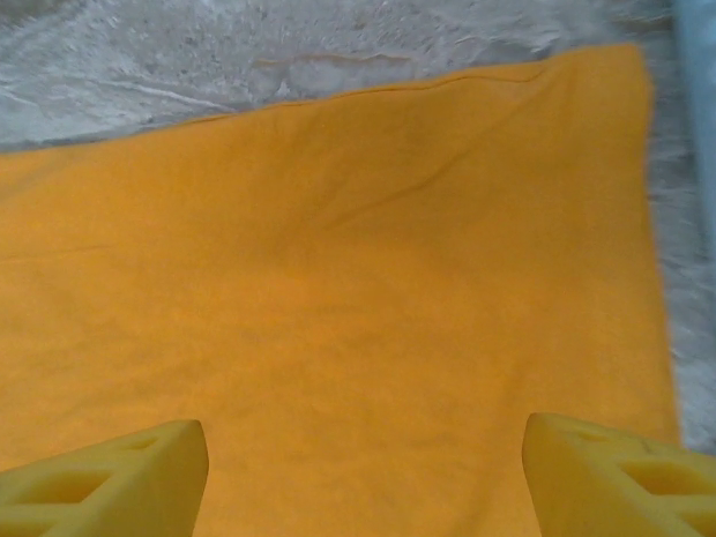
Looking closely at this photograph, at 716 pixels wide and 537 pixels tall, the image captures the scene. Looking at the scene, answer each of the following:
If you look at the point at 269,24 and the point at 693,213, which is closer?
the point at 693,213

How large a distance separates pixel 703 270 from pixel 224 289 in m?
0.185

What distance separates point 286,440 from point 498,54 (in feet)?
0.575

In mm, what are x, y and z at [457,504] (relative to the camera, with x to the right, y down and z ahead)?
(37, 87, 165)

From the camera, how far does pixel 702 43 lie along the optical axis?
0.163 m

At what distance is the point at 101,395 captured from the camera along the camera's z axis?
18.1cm

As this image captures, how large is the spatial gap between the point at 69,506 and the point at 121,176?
0.158 meters

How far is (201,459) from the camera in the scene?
0.093 meters

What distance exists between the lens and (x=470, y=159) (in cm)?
17.9

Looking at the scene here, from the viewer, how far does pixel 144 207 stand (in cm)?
18.6

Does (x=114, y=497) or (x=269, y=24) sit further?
(x=269, y=24)

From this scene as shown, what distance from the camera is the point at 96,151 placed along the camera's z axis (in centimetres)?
19.1

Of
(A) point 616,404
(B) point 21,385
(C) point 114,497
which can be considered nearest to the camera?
(C) point 114,497

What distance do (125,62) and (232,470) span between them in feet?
0.580

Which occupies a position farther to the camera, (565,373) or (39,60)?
(39,60)

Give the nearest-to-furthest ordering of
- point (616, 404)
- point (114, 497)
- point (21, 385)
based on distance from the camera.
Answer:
point (114, 497) < point (616, 404) < point (21, 385)

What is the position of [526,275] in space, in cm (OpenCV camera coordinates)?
(6.5, 0.3, 17.3)

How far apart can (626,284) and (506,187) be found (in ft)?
0.192

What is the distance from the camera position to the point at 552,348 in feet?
0.554

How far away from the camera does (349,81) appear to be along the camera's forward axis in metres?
0.186

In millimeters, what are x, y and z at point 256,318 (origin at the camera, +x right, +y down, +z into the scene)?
(-40, 20, 179)

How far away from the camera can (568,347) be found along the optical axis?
16.8 centimetres

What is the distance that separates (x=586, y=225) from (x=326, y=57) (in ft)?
0.411
